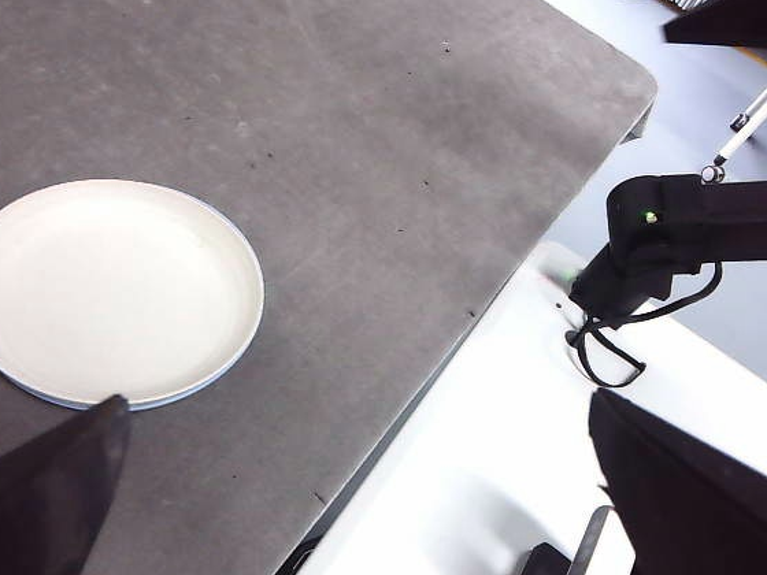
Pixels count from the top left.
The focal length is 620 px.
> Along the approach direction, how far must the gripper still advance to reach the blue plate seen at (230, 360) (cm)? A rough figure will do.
Approx. 29 centimeters.
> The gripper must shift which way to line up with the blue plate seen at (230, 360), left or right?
Confirmed: left.
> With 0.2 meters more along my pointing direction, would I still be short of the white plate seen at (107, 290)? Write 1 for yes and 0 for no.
1
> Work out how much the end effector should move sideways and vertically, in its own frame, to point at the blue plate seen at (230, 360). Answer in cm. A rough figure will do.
The gripper should go 10 centimeters left and 16 centimeters down.
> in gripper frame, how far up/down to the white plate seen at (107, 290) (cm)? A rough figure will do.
The gripper should go 12 centimeters down.
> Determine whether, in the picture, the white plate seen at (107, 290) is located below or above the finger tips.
In the picture, the white plate seen at (107, 290) is above the finger tips.
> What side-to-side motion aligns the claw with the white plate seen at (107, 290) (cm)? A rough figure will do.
That's 19 centimeters left.
